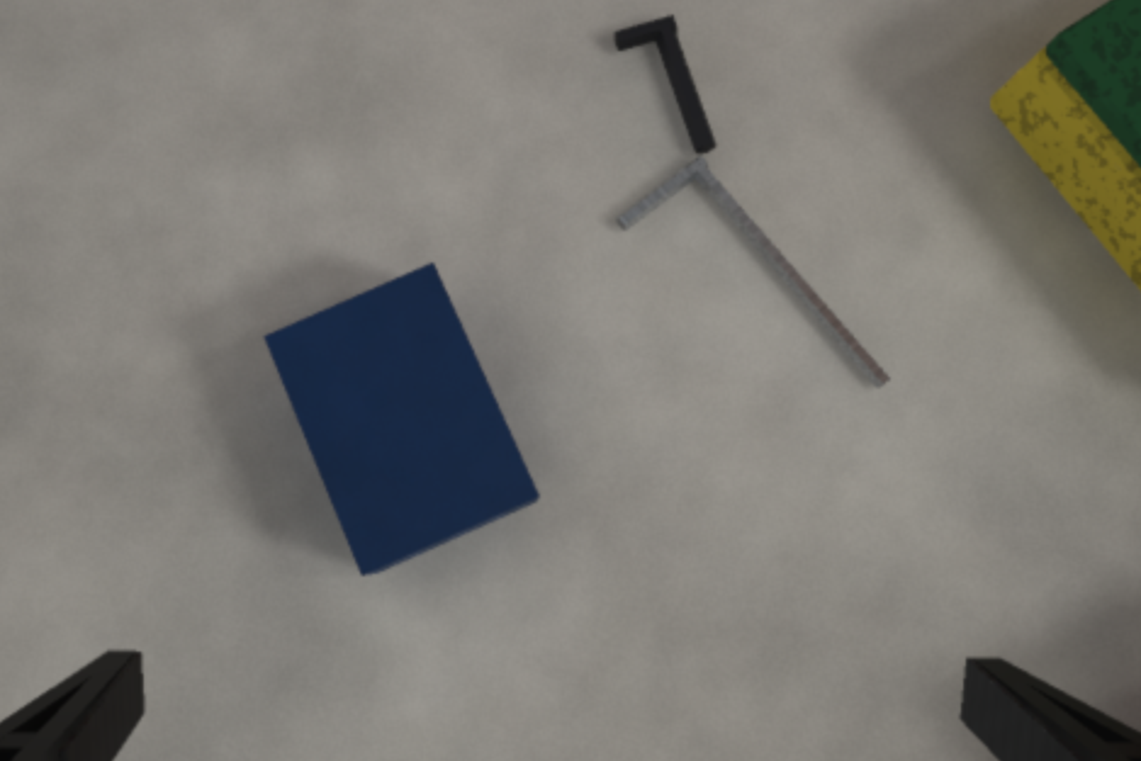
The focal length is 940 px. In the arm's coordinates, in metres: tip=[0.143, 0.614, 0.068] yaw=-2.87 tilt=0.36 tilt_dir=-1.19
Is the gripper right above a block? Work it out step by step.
Block: at (400, 419)
Where the gripper would land: (533, 620)
Gap right in the image ≈ -0.031 m
Gap up in the image ≈ 0.046 m
Image right, in the arm's axes = (cos(yaw), sin(yaw)) = (cos(-2.87), sin(-2.87)) = (-0.963, -0.268)
Image up, in the arm's axes = (-sin(yaw), cos(yaw)) = (0.268, -0.963)
Move = gap right * image right + gap up * image up = -0.031 * (-0.963, -0.268) + 0.046 * (0.268, -0.963) = (0.042, -0.036) m
Target = tip + move = (0.143, 0.614) + (0.042, -0.036) = (0.185, 0.578) m
Length of the move = sqrt(0.042^2 + (-0.036)^2) = 0.055 m
Lined up (within 0.02 m)? 0.055 >= 0.02, so no
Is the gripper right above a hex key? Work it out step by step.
Hex key: at (765, 249)
Where the gripper would land: (533, 620)
Gap right in the image ≈ 0.059 m
Gap up in the image ≈ 0.094 m
Image right, in the arm's axes = (cos(yaw), sin(yaw)) = (cos(-2.87), sin(-2.87)) = (-0.963, -0.268)
Image up, in the arm's axes = (-sin(yaw), cos(yaw)) = (0.268, -0.963)
Move = gap right * image right + gap up * image up = 0.059 * (-0.963, -0.268) + 0.094 * (0.268, -0.963) = (-0.032, -0.106) m
Target = tip + move = (0.143, 0.614) + (-0.032, -0.106) = (0.111, 0.508) m
Length of the move = sqrt((-0.032)^2 + (-0.106)^2) = 0.111 m
Lined up (within 0.02 m)? 0.111 >= 0.02, so no
